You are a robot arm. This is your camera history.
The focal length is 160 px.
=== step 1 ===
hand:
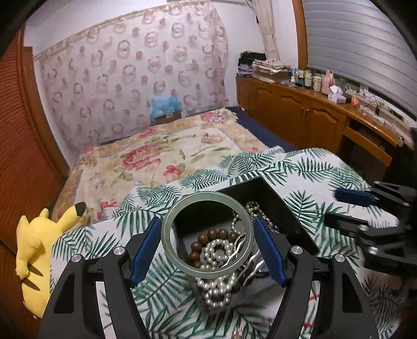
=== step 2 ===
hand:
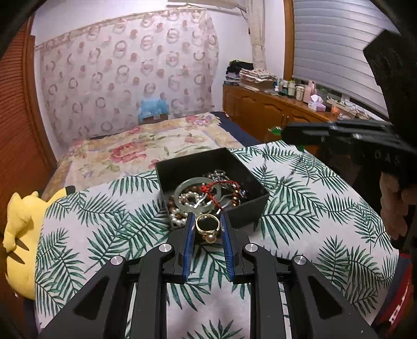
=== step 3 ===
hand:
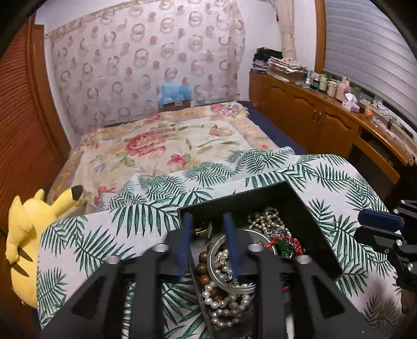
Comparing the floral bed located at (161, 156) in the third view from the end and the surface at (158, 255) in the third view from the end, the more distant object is the floral bed located at (161, 156) in the third view from the end.
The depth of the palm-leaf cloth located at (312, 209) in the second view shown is 24.2 cm.
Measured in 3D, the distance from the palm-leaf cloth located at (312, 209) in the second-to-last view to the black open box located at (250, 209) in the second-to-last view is 14.5 cm.
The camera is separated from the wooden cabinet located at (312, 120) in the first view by 105.5 cm.
